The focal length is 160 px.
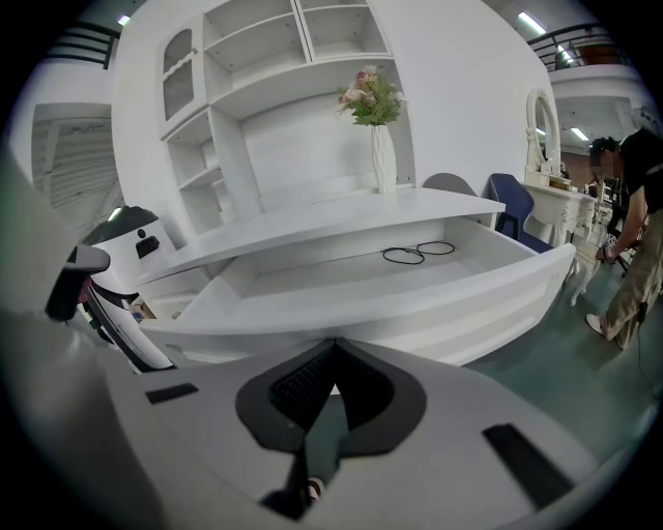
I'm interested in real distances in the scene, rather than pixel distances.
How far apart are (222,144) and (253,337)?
0.72 meters

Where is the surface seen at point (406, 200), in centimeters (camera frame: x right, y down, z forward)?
(16.0, -14.2, 31.2)

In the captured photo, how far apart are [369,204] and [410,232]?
0.13 m

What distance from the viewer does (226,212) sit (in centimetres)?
76.7

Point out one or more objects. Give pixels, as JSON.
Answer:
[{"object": "thin black looped cord", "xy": [414, 253]}, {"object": "drawer", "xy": [414, 301]}]

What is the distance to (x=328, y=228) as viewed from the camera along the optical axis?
0.22 metres

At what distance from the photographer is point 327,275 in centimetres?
34.4

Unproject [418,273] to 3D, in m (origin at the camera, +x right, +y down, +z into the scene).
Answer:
(0.162, 0.017, 0.281)

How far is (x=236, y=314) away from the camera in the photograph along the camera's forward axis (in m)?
0.28

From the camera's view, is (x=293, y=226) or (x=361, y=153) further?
(x=361, y=153)

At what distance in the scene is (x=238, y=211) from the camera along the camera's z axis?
1.806 ft

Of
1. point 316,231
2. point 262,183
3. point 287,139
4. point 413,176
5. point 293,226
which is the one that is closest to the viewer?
point 316,231

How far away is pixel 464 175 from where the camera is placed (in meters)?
0.68

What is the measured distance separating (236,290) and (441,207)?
43.6 cm

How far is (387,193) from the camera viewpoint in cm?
45.4

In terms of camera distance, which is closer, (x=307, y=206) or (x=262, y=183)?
(x=307, y=206)

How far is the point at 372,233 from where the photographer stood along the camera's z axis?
0.37 metres

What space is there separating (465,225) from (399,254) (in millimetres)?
170
